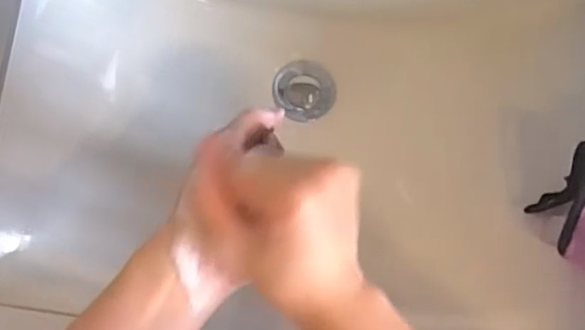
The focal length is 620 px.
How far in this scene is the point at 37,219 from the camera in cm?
49.4

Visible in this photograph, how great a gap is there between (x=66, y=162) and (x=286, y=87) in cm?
21.2

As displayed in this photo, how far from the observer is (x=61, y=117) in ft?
1.645

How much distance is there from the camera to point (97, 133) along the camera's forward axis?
0.523m

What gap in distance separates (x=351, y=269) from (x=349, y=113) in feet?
1.141

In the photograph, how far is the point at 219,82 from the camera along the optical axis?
57.8 cm

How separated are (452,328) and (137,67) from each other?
34.3 centimetres

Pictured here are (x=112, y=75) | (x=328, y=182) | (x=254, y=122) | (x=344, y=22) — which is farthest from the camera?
(x=344, y=22)

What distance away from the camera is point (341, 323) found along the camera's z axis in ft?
1.037

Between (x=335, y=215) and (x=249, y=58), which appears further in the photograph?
(x=249, y=58)

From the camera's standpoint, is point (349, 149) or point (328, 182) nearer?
point (328, 182)

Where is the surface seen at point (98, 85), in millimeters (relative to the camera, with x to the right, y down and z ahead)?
(-162, -66, 519)

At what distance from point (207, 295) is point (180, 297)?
0.052 feet

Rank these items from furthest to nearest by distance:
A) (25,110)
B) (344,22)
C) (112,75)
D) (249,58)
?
(344,22) → (249,58) → (112,75) → (25,110)

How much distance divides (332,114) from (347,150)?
1.65 inches

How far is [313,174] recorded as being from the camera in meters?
0.307

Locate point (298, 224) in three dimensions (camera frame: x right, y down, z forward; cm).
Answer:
(0.3, 2.8, 29.4)

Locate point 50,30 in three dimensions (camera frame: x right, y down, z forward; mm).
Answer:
(-188, -105, 483)

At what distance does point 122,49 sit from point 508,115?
34.4 cm

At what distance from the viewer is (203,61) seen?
57.2 centimetres

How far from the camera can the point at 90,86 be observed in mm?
514

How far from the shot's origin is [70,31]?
0.497 m

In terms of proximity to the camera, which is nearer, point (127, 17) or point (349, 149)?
point (127, 17)
